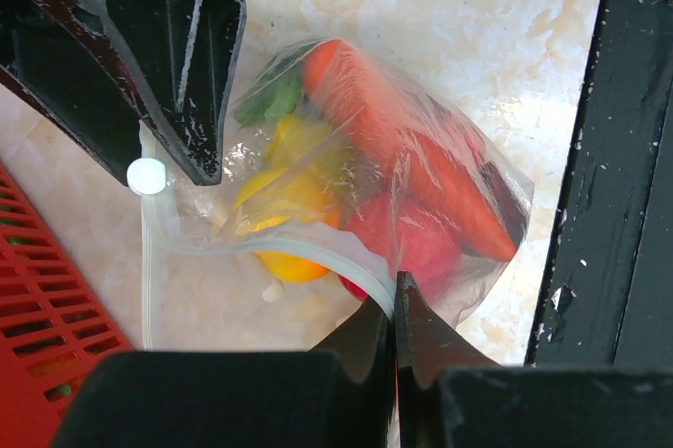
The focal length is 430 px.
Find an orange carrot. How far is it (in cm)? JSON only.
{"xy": [366, 106], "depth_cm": 23.1}
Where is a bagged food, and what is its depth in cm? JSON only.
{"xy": [366, 133], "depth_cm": 22.5}
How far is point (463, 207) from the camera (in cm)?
24.7
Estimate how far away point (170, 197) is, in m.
0.190
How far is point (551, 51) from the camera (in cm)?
34.8
